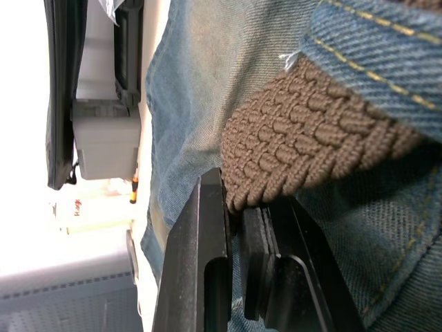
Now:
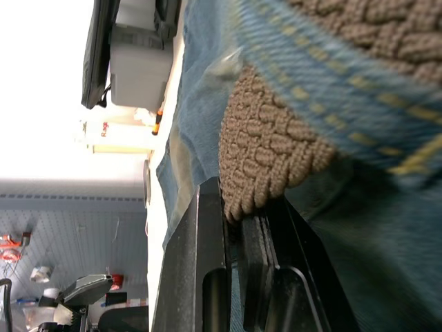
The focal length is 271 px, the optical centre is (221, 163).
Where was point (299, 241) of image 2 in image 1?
on the gripper
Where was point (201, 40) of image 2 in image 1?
[168, 104]
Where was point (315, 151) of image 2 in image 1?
moved
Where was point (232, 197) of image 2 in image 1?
moved
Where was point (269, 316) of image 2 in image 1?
on the gripper
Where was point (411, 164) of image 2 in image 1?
out of view
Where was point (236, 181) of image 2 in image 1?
moved
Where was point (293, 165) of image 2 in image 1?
moved
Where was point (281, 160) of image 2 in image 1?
moved
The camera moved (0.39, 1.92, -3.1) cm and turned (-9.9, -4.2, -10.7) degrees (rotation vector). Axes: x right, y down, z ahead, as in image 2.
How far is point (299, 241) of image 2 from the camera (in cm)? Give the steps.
In image 1: it moves with the camera, so can't triangulate
Depth by eye ~ 6.2 cm
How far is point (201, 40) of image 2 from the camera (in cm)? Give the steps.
In image 1: (168, 104)
Lens distortion: small
Without the rotation = (168, 104) rotated by (9.9, 4.2, 10.7) degrees = (203, 46)
Shift in y = 46 - 40 = 6 px, too small to triangulate
Depth by eye ~ 25.0 cm
